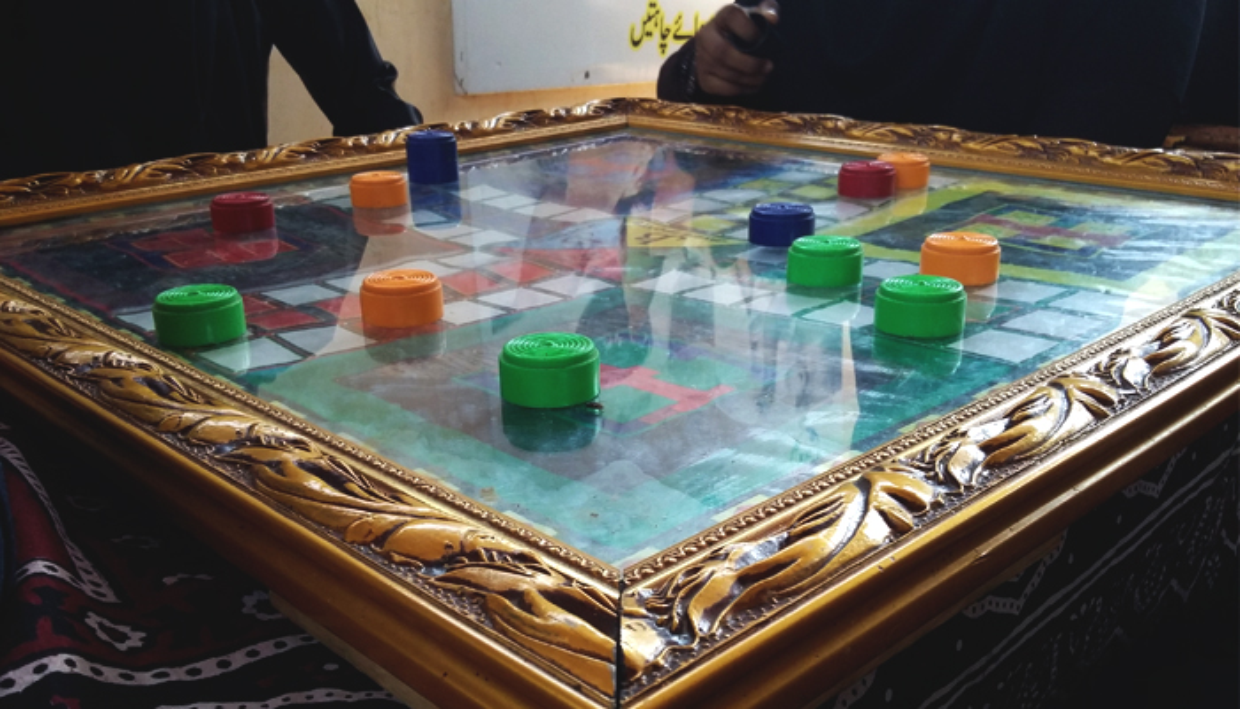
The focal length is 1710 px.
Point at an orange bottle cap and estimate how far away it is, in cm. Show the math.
Position in the image: (962, 257)
Endpoints: (922, 252), (998, 261)
Apparent size = sqrt((998 - 922)^2 + (261 - 252)^2) = 77 px
Physical size: about 3.0 cm
Distance = focal length * physical size / apparent size = 1710 * 3.0 / 77 = 66.6 cm
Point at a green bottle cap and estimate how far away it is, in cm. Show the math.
Position in the image: (550, 371)
Endpoints: (500, 373), (597, 367)
Apparent size = sqrt((597 - 500)^2 + (373 - 367)^2) = 97 px
Physical size: about 3.0 cm
Distance = focal length * physical size / apparent size = 1710 * 3.0 / 97 = 52.9 cm
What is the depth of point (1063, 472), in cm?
49.7
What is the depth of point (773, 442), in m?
0.51
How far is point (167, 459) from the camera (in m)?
0.51
